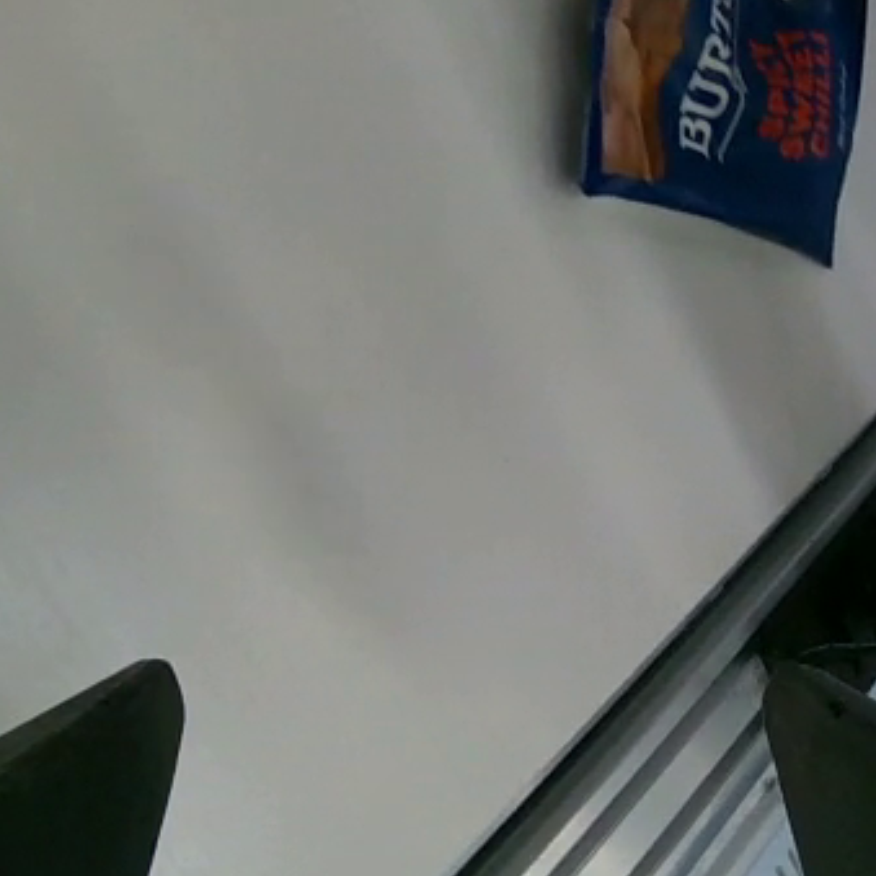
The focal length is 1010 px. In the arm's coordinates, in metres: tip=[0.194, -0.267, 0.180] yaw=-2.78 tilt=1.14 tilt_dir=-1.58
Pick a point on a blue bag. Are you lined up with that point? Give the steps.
Blue bag: pixel (727, 89)
Where the gripper would land if lowered straight down: (107, 696)
Error right in the image ≈ 0.232 m
Error up in the image ≈ 0.263 m
Image right, in the arm's axes = (cos(yaw), sin(yaw)) = (cos(-2.78), sin(-2.78)) = (-0.935, -0.354)
Image up, in the arm's axes = (-sin(yaw), cos(yaw)) = (0.354, -0.935)
Move = error right × image right + error up × image up = 0.232 × (-0.935, -0.354) + 0.263 × (0.354, -0.935) = (-0.124, -0.328) m
New position = tip + move = (0.194, -0.267) + (-0.124, -0.328) = (0.070, -0.595) m
Distance to move = √((-0.124)² + (-0.328)²) = 0.351 m
Lined up (within 0.02 m)? 0.351 ≥ 0.02, so no
